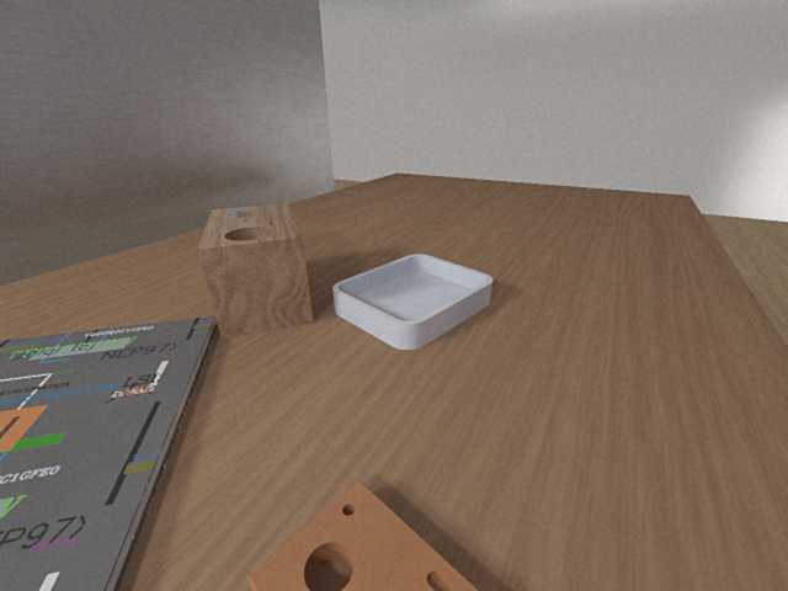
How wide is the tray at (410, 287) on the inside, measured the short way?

4 inches

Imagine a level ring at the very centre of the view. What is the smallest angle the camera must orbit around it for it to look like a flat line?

27 deg

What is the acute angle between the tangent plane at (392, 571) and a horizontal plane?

0 deg

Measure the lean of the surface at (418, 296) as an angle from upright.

90 deg

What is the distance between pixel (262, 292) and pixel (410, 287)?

6 inches

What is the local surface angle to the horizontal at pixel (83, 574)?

0 deg

